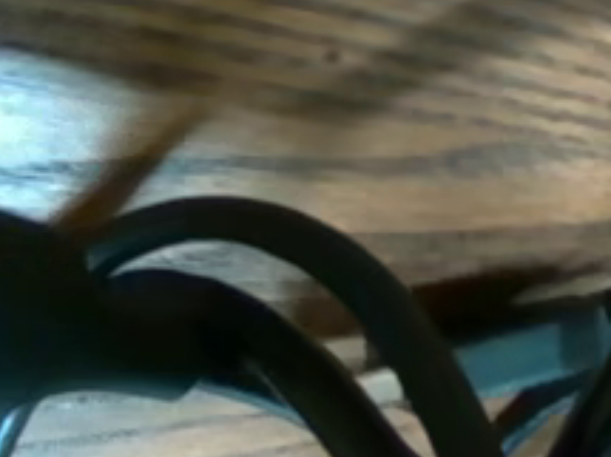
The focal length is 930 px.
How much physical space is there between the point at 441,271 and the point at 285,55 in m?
0.040

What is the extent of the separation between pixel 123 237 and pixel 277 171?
0.015 meters

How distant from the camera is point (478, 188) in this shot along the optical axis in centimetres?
10.2

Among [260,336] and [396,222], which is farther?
[396,222]

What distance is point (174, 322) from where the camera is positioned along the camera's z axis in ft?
0.255

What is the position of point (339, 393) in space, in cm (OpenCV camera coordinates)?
(0.3, 1.3, 7.6)

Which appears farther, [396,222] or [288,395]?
[396,222]

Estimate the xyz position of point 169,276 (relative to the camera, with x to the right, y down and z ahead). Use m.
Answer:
(-0.011, 0.004, 0.080)

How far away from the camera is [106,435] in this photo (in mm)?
116

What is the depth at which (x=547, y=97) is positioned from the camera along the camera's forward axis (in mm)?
94

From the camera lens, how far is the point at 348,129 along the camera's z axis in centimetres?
9.0

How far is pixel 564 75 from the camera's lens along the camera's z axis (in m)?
0.092

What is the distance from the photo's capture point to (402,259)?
0.108 meters

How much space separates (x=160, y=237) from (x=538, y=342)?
2.12 inches

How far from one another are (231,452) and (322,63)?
65mm

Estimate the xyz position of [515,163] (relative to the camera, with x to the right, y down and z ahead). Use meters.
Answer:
(0.023, -0.007, 0.100)

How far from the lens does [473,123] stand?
9.4cm

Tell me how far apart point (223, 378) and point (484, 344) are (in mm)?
45

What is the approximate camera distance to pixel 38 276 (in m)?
0.070

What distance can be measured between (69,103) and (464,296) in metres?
0.057
